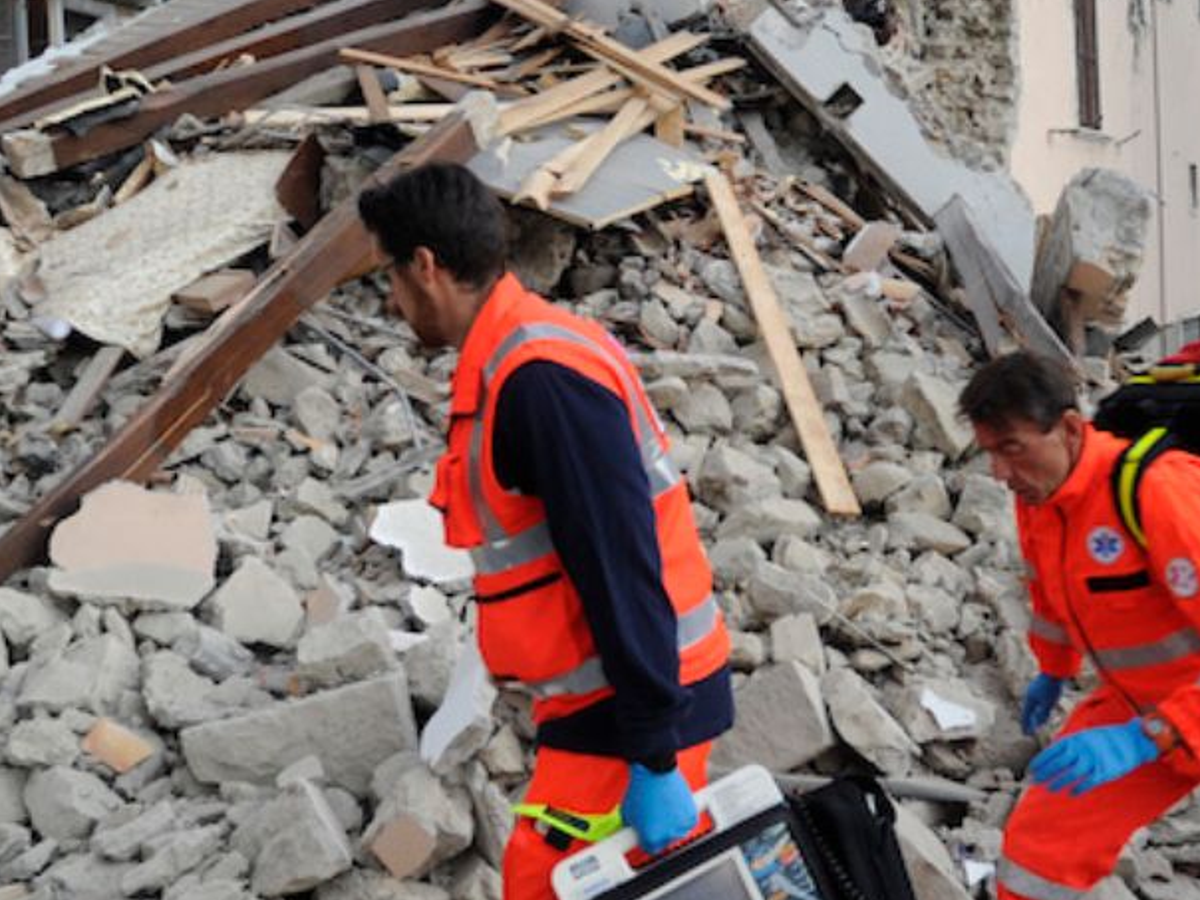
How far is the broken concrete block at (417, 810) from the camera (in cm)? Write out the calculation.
Opposite edges: (405, 754), (405, 881)
True span ≈ 31.7 cm
Apparent span = 881 − 754 = 127 px
Focal length ≈ 1420 px
Depth = focal length × true span ÷ apparent span = 1420 × 31.7 ÷ 127 = 354.4 cm
